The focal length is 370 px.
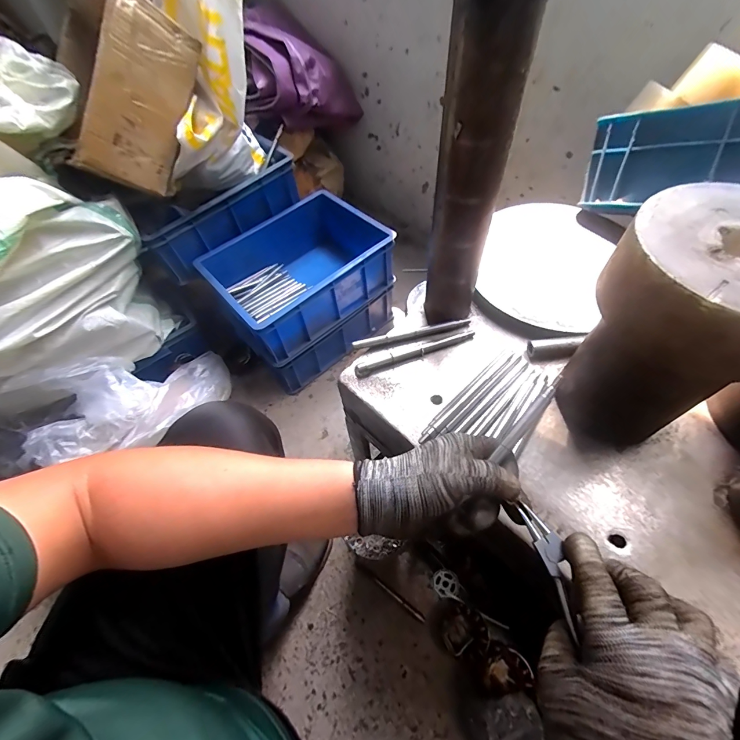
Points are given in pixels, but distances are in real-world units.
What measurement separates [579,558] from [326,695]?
0.62 metres

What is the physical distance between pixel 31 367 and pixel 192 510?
2.271ft

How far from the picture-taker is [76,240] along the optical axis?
0.68 meters

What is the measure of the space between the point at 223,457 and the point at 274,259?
75.1cm

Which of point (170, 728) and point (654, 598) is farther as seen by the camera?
point (170, 728)

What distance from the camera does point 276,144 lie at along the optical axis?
2.948 feet

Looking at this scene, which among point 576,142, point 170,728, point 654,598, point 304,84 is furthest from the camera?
point 304,84

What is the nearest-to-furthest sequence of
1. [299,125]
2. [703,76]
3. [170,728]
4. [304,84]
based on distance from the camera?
1. [170,728]
2. [703,76]
3. [304,84]
4. [299,125]

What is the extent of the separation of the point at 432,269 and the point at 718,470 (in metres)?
0.38

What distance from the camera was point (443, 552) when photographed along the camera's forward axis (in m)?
0.74

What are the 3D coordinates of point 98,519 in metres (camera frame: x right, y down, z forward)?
(-0.213, 0.118, 0.289)

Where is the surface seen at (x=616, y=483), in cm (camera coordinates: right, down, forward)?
(25.7, 11.9, 38.5)

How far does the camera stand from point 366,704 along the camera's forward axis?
636 mm

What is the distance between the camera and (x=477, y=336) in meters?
0.49

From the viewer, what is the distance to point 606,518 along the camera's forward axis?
36.8 centimetres

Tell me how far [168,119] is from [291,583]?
91.3 centimetres

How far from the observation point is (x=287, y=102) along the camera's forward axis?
90.5 cm

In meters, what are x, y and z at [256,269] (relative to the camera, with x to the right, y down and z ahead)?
(-0.298, -0.263, 0.968)

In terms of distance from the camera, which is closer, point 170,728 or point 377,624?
point 170,728

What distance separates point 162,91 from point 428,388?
740 millimetres

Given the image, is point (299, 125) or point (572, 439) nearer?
point (572, 439)

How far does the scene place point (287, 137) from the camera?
999mm

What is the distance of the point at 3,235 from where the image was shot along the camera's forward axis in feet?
1.93
